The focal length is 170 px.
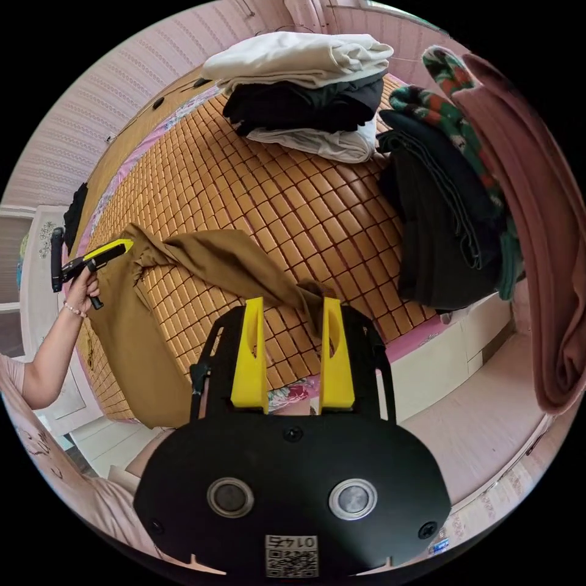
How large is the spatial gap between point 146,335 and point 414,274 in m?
0.537

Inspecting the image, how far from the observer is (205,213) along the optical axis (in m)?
0.276

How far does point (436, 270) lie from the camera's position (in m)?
0.154

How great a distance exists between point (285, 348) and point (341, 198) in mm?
247

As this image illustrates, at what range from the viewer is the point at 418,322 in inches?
8.43

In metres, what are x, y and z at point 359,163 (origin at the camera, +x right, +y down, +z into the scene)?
(0.108, -0.225, 0.217)

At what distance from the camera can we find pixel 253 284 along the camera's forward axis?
0.857 ft

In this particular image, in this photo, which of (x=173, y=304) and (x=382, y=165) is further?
(x=173, y=304)

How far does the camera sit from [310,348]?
0.251m

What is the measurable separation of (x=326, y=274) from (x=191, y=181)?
1.157ft

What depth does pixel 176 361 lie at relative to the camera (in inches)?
11.99

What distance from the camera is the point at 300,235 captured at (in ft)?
0.801

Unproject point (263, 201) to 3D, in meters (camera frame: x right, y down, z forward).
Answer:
(-0.050, -0.162, 0.252)

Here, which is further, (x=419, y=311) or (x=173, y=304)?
(x=173, y=304)

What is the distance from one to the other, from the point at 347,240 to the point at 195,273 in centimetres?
26.2

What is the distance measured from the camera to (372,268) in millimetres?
226

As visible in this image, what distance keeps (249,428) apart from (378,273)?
0.237m

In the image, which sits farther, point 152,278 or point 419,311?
point 152,278

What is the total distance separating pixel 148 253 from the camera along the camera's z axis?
0.946ft

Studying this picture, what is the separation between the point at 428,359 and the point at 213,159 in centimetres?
113.3

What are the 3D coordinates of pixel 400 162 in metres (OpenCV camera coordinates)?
(0.135, -0.173, 0.148)
